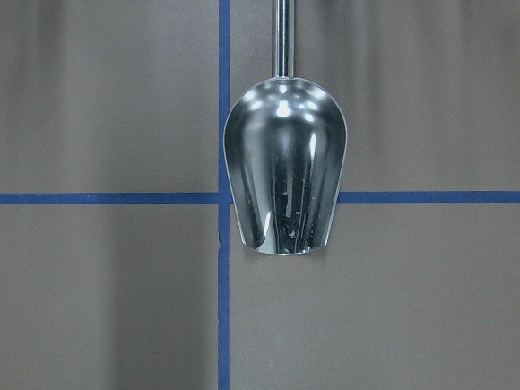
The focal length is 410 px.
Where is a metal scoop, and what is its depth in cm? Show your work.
Pixel: (285, 164)
Edges: (229, 113), (342, 113)
Size in pixels = 342 - 229 = 113 px
Actual size ≈ 8.7 cm
Distance = focal length · actual size / size in pixels = 410 · 8.7 / 113 = 31.6 cm
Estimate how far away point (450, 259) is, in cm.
35.5
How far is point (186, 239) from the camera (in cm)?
37.1
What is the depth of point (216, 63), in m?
0.37
